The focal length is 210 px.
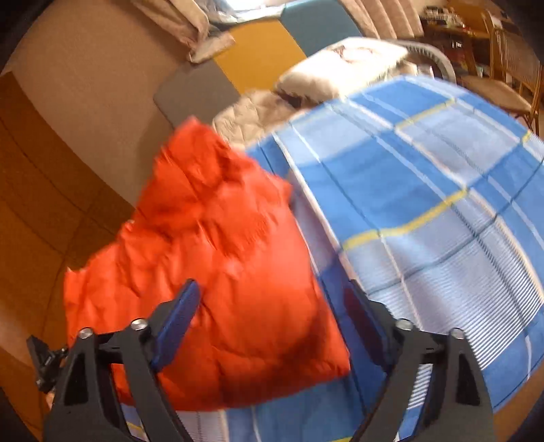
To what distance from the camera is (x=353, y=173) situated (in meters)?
0.25

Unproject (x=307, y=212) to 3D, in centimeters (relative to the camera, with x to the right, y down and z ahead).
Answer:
(4.0, -1.8, 24.1)

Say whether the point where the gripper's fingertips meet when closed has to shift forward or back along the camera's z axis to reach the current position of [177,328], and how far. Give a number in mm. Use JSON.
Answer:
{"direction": "back", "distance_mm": 50}

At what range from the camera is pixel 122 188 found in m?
1.40

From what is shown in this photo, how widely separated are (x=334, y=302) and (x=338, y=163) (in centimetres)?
19.0

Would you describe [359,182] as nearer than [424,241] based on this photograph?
No

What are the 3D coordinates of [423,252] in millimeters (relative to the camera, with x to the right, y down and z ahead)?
(133, 22, 150)

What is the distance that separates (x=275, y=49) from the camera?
0.73m

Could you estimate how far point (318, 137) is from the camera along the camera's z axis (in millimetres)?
334

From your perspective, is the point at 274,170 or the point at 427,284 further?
the point at 274,170

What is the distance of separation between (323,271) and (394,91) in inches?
15.63

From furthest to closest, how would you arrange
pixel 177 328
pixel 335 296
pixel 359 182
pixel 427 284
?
pixel 359 182
pixel 335 296
pixel 427 284
pixel 177 328

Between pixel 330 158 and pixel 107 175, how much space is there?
5.795ft

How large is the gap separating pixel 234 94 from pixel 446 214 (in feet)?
3.28

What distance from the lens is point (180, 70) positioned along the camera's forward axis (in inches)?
30.11

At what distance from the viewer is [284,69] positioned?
79.0cm

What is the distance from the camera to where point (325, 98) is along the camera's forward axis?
0.56 m

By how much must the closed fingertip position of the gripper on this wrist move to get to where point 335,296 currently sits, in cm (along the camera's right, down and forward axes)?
(5.5, 2.4, 4.7)

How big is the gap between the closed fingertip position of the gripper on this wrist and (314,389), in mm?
111

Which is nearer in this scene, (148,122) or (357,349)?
(357,349)

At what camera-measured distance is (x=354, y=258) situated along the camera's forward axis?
0.17 meters

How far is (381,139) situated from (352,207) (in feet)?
0.45

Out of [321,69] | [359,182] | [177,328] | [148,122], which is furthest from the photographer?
[148,122]

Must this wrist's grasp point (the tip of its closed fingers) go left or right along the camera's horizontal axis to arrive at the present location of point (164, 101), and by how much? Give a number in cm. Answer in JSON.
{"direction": "left", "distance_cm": 55.5}

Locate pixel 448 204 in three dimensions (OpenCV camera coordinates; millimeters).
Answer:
(178, -24, 158)

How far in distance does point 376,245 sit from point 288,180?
170mm

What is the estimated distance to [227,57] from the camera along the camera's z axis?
73.9 cm
